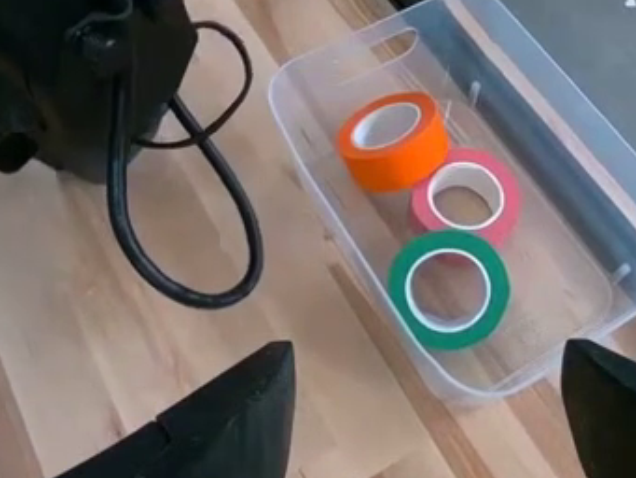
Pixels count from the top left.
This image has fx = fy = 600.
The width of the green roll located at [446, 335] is 57mm.
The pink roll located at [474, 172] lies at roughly 347mm from the camera.
